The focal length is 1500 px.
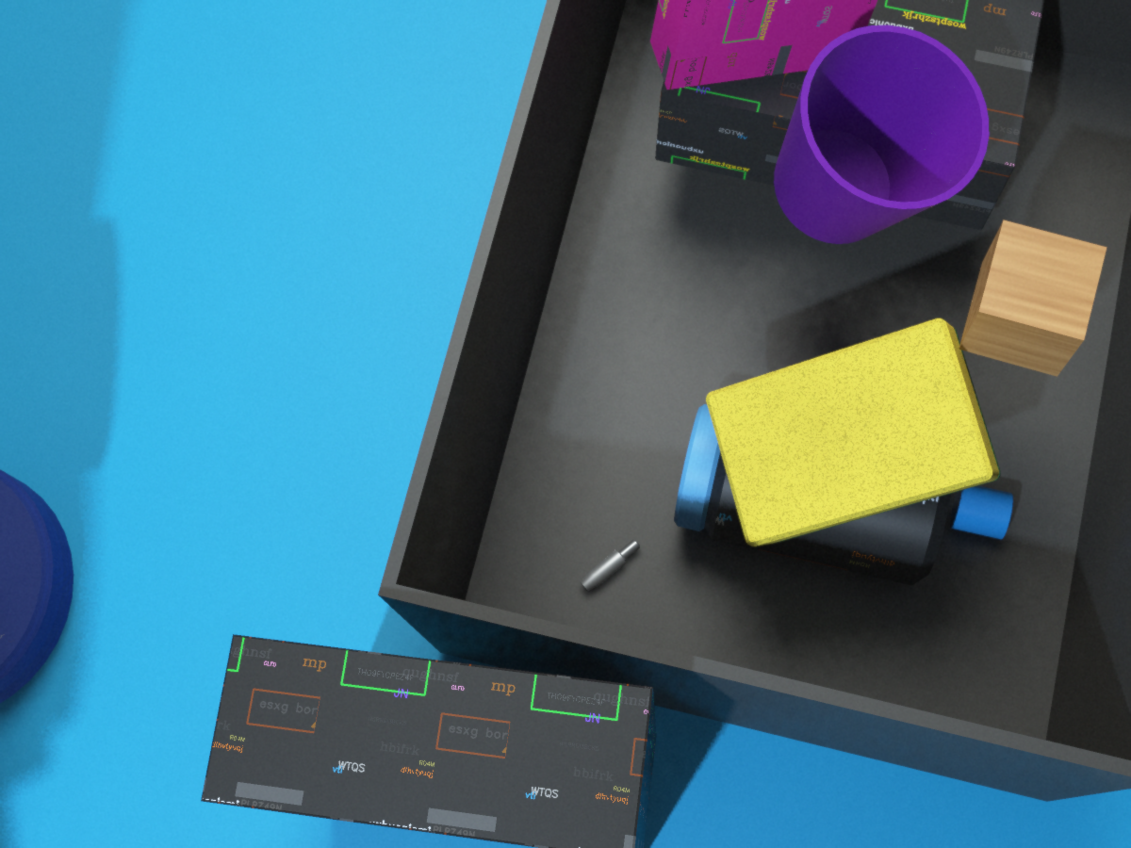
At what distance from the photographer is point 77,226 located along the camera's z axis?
82.5 cm

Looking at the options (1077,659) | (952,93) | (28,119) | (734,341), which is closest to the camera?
(952,93)

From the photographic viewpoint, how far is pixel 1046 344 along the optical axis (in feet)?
2.020

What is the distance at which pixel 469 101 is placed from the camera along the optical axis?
2.729 ft

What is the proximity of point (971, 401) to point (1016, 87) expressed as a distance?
6.73 inches

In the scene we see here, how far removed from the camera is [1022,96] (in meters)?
0.700

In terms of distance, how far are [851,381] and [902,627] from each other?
0.153 meters

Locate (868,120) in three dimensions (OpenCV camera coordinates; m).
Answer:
(0.137, -0.138, 0.678)

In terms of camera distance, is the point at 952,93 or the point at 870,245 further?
the point at 870,245

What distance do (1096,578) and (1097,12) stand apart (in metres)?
0.298

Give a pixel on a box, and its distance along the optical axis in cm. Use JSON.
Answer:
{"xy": [433, 745], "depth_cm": 52.1}

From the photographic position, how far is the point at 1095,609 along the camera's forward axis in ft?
2.211

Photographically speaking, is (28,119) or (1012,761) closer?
(1012,761)

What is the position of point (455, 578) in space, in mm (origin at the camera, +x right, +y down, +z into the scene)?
(-52, 73, 710)

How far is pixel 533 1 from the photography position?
84.7 cm

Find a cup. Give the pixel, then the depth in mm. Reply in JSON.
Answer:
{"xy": [878, 134], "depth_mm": 682}

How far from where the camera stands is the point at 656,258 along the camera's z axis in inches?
31.30

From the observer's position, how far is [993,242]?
0.633 metres

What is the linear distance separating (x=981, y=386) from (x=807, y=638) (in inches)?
6.24
